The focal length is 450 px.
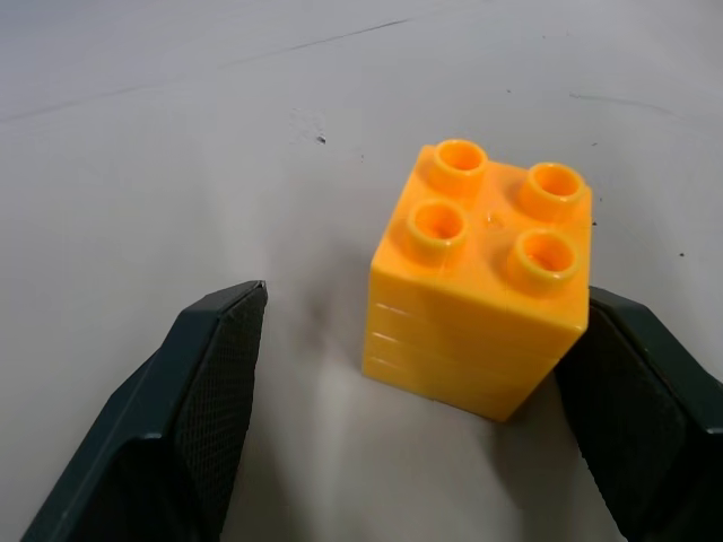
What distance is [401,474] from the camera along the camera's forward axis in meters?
0.082

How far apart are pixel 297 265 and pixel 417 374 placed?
0.139 ft

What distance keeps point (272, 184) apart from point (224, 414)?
7.4cm

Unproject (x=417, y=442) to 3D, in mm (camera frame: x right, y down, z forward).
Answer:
(11, 33, 85)

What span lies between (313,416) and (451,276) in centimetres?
4.2

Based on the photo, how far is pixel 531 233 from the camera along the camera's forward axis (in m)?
0.067

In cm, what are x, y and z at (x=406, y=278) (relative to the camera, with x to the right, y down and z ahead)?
(0.7, 0.1, 6.8)

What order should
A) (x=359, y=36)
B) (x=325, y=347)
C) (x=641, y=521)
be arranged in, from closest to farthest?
(x=641, y=521), (x=325, y=347), (x=359, y=36)

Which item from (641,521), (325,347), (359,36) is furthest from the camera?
(359,36)

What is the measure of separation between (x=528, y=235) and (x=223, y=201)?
85 mm

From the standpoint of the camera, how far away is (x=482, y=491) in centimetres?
8.0

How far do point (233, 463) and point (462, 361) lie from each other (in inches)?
1.65

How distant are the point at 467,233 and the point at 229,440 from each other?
50mm

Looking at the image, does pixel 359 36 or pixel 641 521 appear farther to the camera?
pixel 359 36

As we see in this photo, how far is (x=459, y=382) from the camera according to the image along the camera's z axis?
3.14 inches

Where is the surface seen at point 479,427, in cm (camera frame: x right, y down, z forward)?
(2.3, 3.0, 8.7)

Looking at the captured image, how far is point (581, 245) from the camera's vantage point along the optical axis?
7.1 centimetres

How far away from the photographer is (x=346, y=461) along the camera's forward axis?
83mm

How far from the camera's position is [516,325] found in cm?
6.6

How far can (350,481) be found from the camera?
0.081 metres

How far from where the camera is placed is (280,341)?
0.097 meters

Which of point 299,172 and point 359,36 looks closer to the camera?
point 299,172

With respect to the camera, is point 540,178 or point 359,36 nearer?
point 540,178
